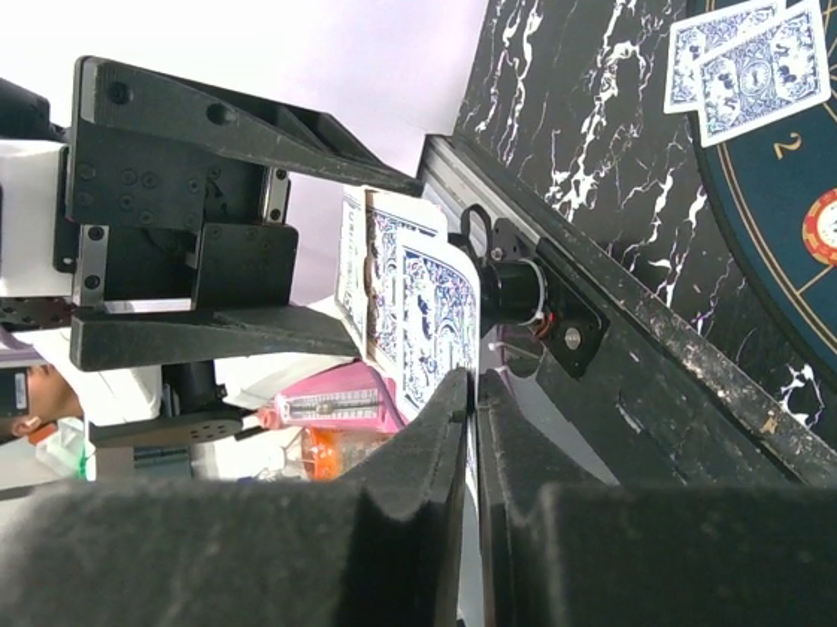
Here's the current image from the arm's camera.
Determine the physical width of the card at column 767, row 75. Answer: 8.4cm.
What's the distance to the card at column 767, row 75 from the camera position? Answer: 36.2cm.
